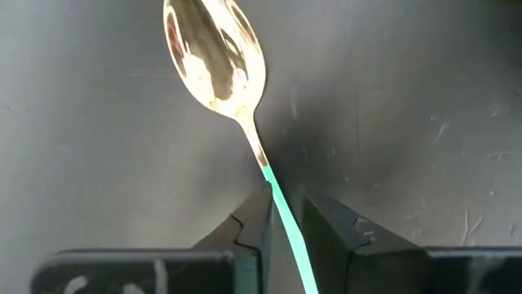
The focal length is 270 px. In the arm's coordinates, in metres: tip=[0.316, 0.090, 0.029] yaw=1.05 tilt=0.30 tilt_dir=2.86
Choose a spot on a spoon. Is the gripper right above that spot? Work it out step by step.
Spoon: pixel (214, 53)
Going straight down, the gripper lands at: (286, 180)
Offset right in the picture ~ -0.038 m
Offset up in the picture ~ 0.069 m
Picture right, in the arm's axes = (cos(yaw), sin(yaw)) = (cos(1.05), sin(1.05)) = (0.498, 0.867)
Picture up, in the arm's axes = (-sin(yaw), cos(yaw)) = (-0.867, 0.498)
Move = offset right * picture right + offset up * picture up = -0.038 * (0.498, 0.867) + 0.069 * (-0.867, 0.498) = (-0.079, 0.001) m
New position = tip + move = (0.316, 0.090) + (-0.079, 0.001) = (0.237, 0.091) m
Distance to move = sqrt((-0.079)**2 + 0.001**2) = 0.079 m
Lined up (within 0.02 m)? 0.079 >= 0.02, so no
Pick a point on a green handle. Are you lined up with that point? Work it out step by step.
Green handle: pixel (287, 224)
Going straight down, the gripper lands at: (286, 180)
Offset right in the picture ~ 0.001 m
Offset up in the picture ~ -0.025 m
Picture right, in the arm's axes = (cos(yaw), sin(yaw)) = (cos(1.05), sin(1.05)) = (0.498, 0.867)
Picture up, in the arm's axes = (-sin(yaw), cos(yaw)) = (-0.867, 0.498)
Move = offset right * picture right + offset up * picture up = 0.001 * (0.498, 0.867) + (-0.025) * (-0.867, 0.498) = (0.022, -0.012) m
New position = tip + move = (0.316, 0.090) + (0.022, -0.012) = (0.338, 0.078) m
Distance to move = sqrt(0.022**2 + (-0.012)**2) = 0.025 m
Lined up (within 0.02 m)? 0.025 >= 0.02, so no
